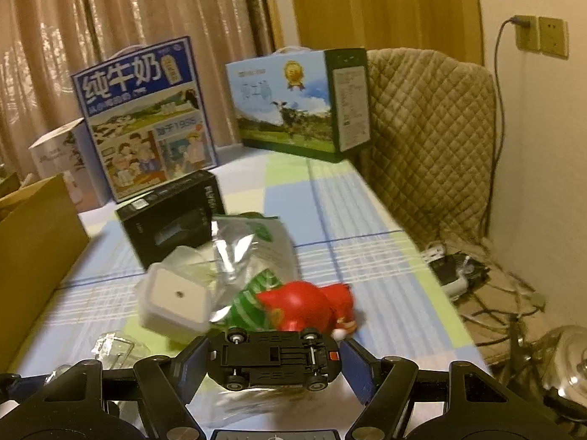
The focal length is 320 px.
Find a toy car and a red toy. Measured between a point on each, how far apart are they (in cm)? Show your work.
Toy car: pixel (272, 358), depth ~ 13.0 cm
Red toy: pixel (295, 306), depth ~ 21.9 cm
Difference in the image plane ~ 1.9 cm
Depth difference = 21.9 - 13.0 = 8.9 cm
Total distance = sqrt(difference in the image plane**2 + depth difference**2) = sqrt(1.9**2 + 8.9**2) = 9.1 cm
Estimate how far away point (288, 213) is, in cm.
42.2
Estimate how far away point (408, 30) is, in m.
0.548
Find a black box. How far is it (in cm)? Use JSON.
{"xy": [173, 215], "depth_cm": 35.2}
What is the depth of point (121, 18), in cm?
105.5
